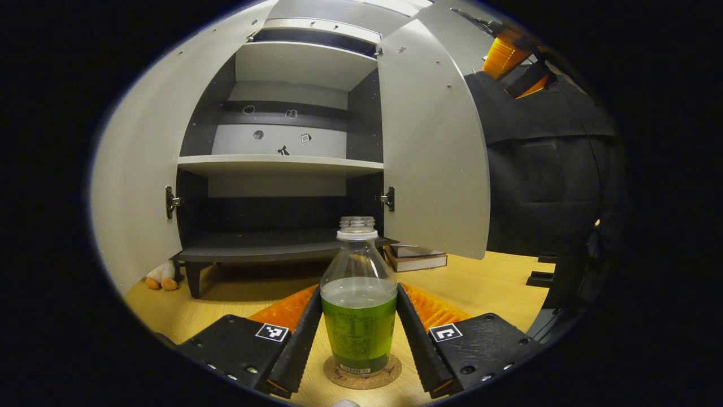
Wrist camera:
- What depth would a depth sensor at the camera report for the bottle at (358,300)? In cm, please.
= 10.4
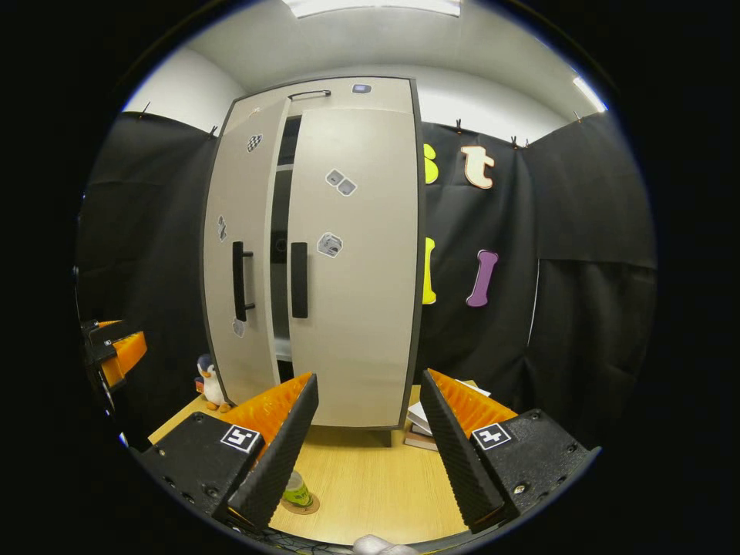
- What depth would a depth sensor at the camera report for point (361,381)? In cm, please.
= 42.9
